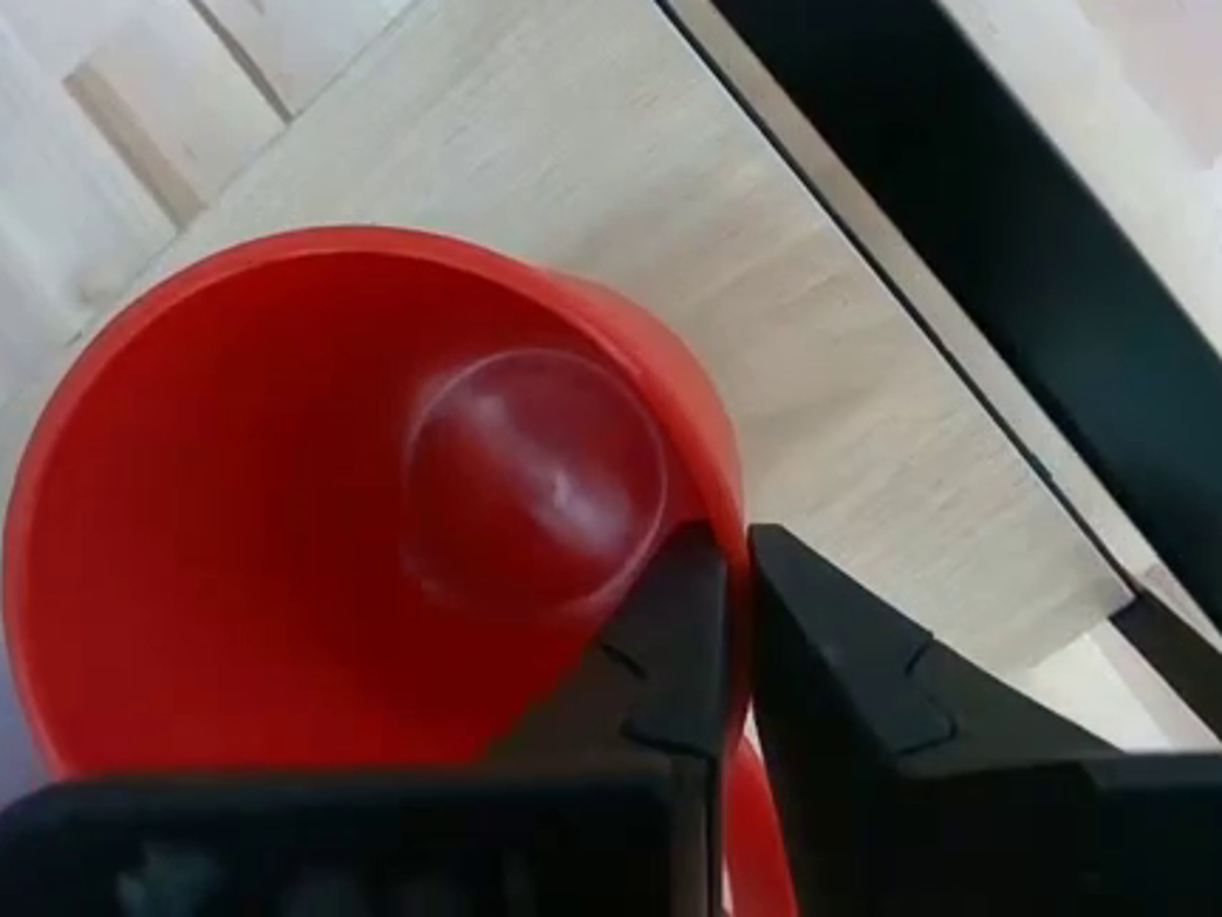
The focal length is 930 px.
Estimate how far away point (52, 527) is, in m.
0.110
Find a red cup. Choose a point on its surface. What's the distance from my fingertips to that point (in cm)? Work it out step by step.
Where the fingertips would meet: at (754, 563), depth ≈ 10.9 cm
Red cup: at (383, 440), depth ≈ 16.3 cm
Forward = object depth - fingertip depth = 16.3 - 10.9 = 5.4 cm
Right of the fingertips ≈ -6.0 cm
Down from the fingertips ≈ -1.2 cm
Distance = √(forward² + right² + down²) = √(5.4² + (-6.0)² + (-1.2)²) = 8.2 cm
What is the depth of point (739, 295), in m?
0.198
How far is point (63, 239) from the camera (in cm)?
26.0
